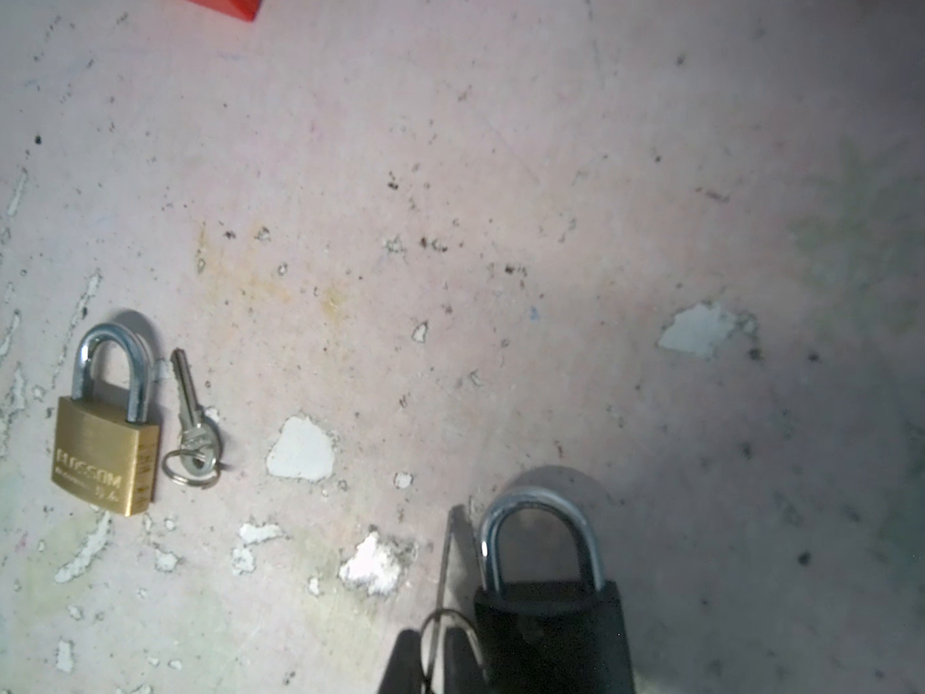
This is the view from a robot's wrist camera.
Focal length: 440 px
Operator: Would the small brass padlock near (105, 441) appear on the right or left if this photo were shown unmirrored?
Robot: Left
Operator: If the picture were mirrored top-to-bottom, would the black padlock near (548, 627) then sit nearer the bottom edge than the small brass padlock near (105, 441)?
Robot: No
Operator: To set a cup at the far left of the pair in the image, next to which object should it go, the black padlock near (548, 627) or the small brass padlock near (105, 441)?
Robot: The small brass padlock
